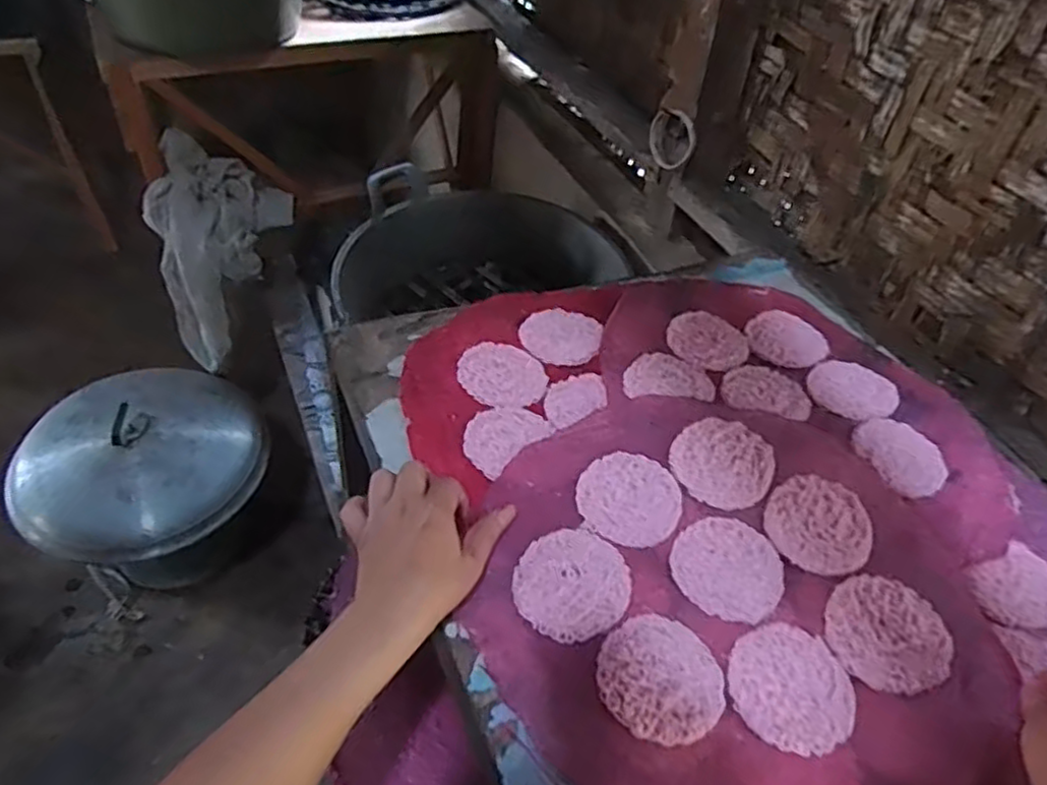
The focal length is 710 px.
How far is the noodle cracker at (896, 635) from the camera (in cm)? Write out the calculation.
Opposite edges: (824, 637), (952, 637)
Real size ≈ 8.6 cm
Apparent size = 952 - 824 = 128 px
Depth = focal length * real size / apparent size = 710 * 8.6 / 128 = 47.7 cm
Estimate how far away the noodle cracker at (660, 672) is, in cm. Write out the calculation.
Opposite edges: (660, 616), (660, 745)
Real size ≈ 8.2 cm
Apparent size = 745 - 616 = 129 px
Depth = focal length * real size / apparent size = 710 * 8.2 / 129 = 45.1 cm
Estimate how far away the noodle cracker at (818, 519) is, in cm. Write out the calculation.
Opposite edges: (763, 527), (872, 527)
Real size ≈ 8.2 cm
Apparent size = 872 - 763 = 109 px
Depth = focal length * real size / apparent size = 710 * 8.2 / 109 = 53.4 cm
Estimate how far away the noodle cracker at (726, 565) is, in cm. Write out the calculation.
Opposite edges: (670, 571), (784, 571)
Real size ≈ 8.2 cm
Apparent size = 784 - 670 = 114 px
Depth = focal length * real size / apparent size = 710 * 8.2 / 114 = 51.1 cm
